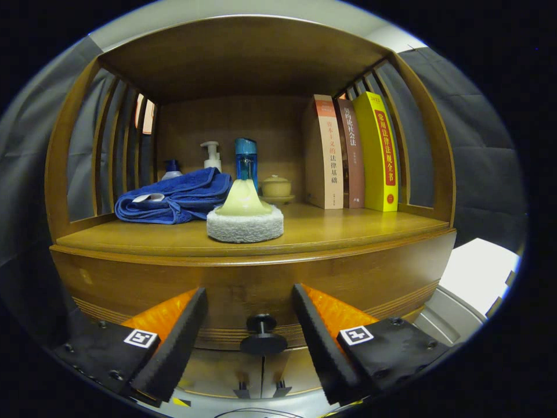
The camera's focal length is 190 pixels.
### Given the countertop seen at column 323, row 232 and the spot at pixel column 374, row 100, return the one farther from the camera.
the spot at pixel column 374, row 100

### What's the spatial distance between the white pump bottle seen at column 212, row 156 and the blue bottle seen at column 245, row 156?
9.4 cm

### Seen from the camera, which is farther off, the small lidded cup seen at column 276, row 186 or the folded blue towel seen at column 175, row 200?
the small lidded cup

### Distance of the spot at pixel column 212, row 199 from camera < 50 cm? (yes/no)
yes

